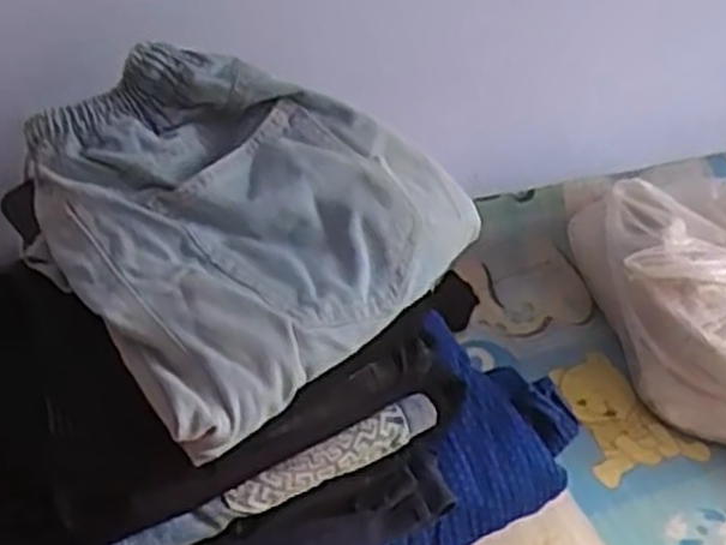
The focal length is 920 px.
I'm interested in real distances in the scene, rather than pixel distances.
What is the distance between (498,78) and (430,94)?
12.1 centimetres

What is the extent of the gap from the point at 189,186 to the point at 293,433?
7.16 inches

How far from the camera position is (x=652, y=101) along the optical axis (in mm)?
1440

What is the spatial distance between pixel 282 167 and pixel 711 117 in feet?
3.66

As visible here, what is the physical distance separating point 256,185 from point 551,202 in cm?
65.7

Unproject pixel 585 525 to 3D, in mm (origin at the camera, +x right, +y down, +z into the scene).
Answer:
(212, 242, 882)

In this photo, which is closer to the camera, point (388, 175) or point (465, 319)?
point (388, 175)

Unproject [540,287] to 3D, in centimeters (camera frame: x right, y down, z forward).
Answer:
(21.6, 1.8, 112.2)

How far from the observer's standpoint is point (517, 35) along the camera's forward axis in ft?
3.63

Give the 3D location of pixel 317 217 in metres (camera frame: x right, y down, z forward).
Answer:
(-0.030, -0.036, 0.606)

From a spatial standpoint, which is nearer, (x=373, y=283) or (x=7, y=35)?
(x=373, y=283)

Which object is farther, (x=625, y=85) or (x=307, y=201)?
(x=625, y=85)

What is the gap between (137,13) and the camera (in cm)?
57.9

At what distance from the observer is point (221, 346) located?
0.54 meters

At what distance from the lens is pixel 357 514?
713 millimetres

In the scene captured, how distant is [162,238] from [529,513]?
0.45 metres

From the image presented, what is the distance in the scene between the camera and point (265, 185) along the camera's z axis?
0.60 meters

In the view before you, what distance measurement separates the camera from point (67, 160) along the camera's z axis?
62.2 cm

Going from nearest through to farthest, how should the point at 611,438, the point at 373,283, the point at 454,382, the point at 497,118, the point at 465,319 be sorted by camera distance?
the point at 373,283, the point at 454,382, the point at 611,438, the point at 465,319, the point at 497,118

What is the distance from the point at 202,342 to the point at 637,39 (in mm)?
951

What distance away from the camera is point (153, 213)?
0.60 metres

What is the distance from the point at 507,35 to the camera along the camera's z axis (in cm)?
108.4

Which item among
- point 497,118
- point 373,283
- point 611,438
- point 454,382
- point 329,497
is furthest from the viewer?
point 497,118
